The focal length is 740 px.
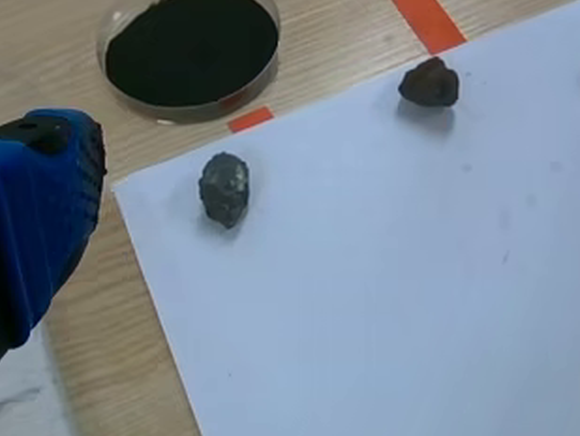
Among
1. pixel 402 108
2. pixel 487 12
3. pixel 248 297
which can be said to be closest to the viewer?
pixel 248 297

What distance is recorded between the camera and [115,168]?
327 mm

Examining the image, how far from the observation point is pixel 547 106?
331 mm

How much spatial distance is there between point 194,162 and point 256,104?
0.135 feet

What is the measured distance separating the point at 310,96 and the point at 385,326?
0.113 metres

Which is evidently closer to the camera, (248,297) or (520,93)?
(248,297)

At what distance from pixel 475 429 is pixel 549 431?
2.6cm

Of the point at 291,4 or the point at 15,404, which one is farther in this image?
the point at 291,4

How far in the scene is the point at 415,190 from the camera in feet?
1.031

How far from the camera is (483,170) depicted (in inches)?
12.49

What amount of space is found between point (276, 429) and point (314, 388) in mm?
20

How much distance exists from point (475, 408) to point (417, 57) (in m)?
0.163

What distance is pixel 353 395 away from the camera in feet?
0.907

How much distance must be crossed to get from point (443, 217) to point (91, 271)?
146mm

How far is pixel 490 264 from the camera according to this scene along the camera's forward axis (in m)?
0.298

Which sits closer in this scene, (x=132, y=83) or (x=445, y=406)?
(x=445, y=406)

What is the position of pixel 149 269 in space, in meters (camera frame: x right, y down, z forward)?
(-0.057, 0.020, 0.303)

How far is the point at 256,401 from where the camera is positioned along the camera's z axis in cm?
27.7

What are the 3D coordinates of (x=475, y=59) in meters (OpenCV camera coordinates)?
(0.088, -0.075, 0.345)

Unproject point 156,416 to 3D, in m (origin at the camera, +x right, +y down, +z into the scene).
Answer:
(-0.049, 0.072, 0.276)

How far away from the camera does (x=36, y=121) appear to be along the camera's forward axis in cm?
11.2

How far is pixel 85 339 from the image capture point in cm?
29.1

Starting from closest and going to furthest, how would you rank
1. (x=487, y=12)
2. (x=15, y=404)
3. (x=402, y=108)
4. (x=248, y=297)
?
1. (x=15, y=404)
2. (x=248, y=297)
3. (x=402, y=108)
4. (x=487, y=12)
